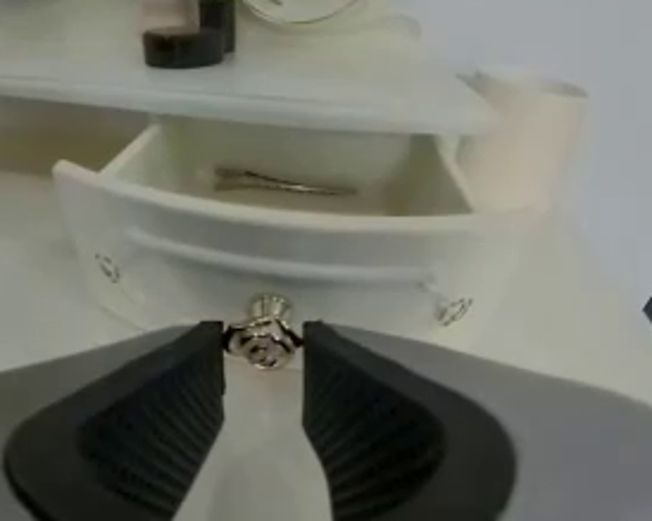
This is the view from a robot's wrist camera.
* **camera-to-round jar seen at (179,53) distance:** 159 millimeters
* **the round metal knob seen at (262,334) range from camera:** 114 millimeters
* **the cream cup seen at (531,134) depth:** 194 millimeters
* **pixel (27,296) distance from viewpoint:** 152 millimeters
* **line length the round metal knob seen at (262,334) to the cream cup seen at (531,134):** 189 millimeters
